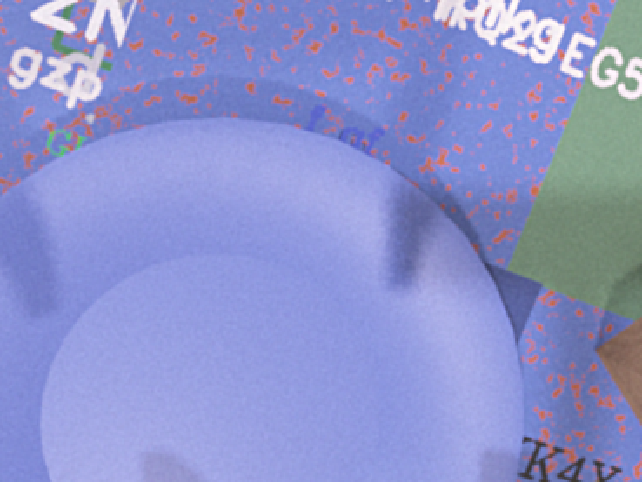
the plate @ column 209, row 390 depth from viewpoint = 23 cm.
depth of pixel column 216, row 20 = 21 cm.
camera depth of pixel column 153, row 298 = 22 cm.
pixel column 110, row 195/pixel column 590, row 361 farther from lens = Pixel column 590, row 361.
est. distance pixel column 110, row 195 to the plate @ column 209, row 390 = 6 cm.
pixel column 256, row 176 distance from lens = 21 cm.
